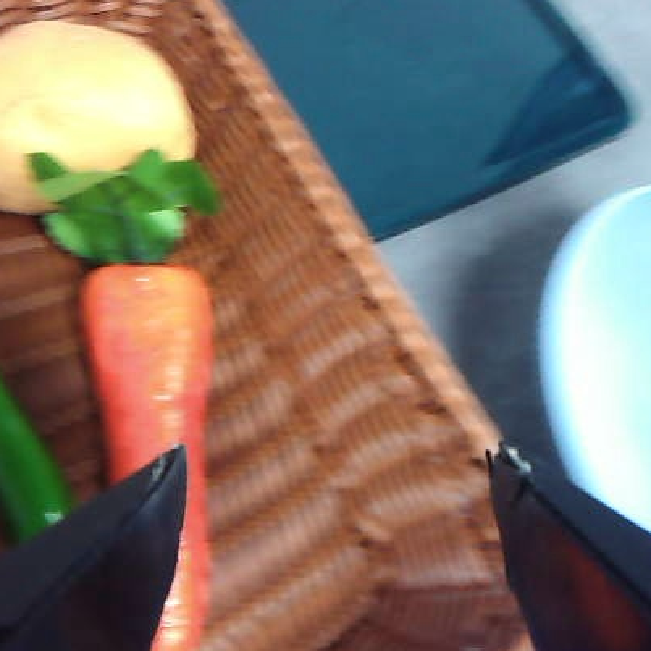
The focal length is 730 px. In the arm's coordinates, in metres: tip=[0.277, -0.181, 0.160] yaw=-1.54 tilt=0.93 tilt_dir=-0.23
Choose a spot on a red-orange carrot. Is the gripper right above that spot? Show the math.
Red-orange carrot: pixel (149, 369)
Spot straight below the gripper: (208, 600)
Offset right in the image ≈ -0.032 m
Offset up in the image ≈ 0.063 m
Image right, in the arm's axes = (cos(yaw), sin(yaw)) = (cos(-1.54), sin(-1.54)) = (0.031, -1.000)
Image up, in the arm's axes = (-sin(yaw), cos(yaw)) = (1.000, 0.031)
Move = offset right × image right + offset up × image up = -0.032 × (0.031, -1.000) + 0.063 × (1.000, 0.031) = (0.062, 0.034) m
Goal = tip + move = (0.277, -0.181) + (0.062, 0.034) = (0.339, -0.147) m
Length of the move = √(0.062² + 0.034²) = 0.071 m
Lined up (within 0.02 m)? 0.071 ≥ 0.02, so no
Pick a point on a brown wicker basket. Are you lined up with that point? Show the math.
Brown wicker basket: pixel (346, 352)
Spot straight below the gripper: (208, 600)
Offset right in the image ≈ 0.038 m
Offset up in the image ≈ 0.083 m
Image right, in the arm's axes = (cos(yaw), sin(yaw)) = (cos(-1.54), sin(-1.54)) = (0.031, -1.000)
Image up, in the arm's axes = (-sin(yaw), cos(yaw)) = (1.000, 0.031)
Move = offset right × image right + offset up × image up = 0.038 × (0.031, -1.000) + 0.083 × (1.000, 0.031) = (0.084, -0.035) m
Goal = tip + move = (0.277, -0.181) + (0.084, -0.035) = (0.361, -0.216) m
Length of the move = √(0.084² + (-0.035)²) = 0.091 m
Lined up (within 0.02 m)? 0.091 ≥ 0.02, so no
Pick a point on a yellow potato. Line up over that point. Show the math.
Yellow potato: pixel (47, 110)
Spot straight below the gripper: (208, 600)
Offset right in the image ≈ -0.076 m
Offset up in the image ≈ 0.136 m
Image right, in the arm's axes = (cos(yaw), sin(yaw)) = (cos(-1.54), sin(-1.54)) = (0.031, -1.000)
Image up, in the arm's axes = (-sin(yaw), cos(yaw)) = (1.000, 0.031)
Move = offset right × image right + offset up × image up = -0.076 × (0.031, -1.000) + 0.136 × (1.000, 0.031) = (0.134, 0.080) m
Goal = tip + move = (0.277, -0.181) + (0.134, 0.080) = (0.411, -0.101) m
Length of the move = √(0.134² + 0.080²) = 0.156 m
Already lined up (within 0.02 m)? 0.156 ≥ 0.02, so no
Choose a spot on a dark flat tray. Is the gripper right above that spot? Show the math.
Dark flat tray: pixel (427, 78)
Spot straight below the gripper: (208, 600)
Offset right in the image ≈ 0.097 m
Offset up in the image ≈ 0.280 m
Image right, in the arm's axes = (cos(yaw), sin(yaw)) = (cos(-1.54), sin(-1.54)) = (0.031, -1.000)
Image up, in the arm's axes = (-sin(yaw), cos(yaw)) = (1.000, 0.031)
Move = offset right × image right + offset up × image up = 0.097 × (0.031, -1.000) + 0.280 × (1.000, 0.031) = (0.283, -0.088) m
Goal = tip + move = (0.277, -0.181) + (0.283, -0.088) = (0.560, -0.269) m
Length of the move = √(0.283² + (-0.088)²) = 0.296 m
Lined up (within 0.02 m)? 0.296 ≥ 0.02, so no
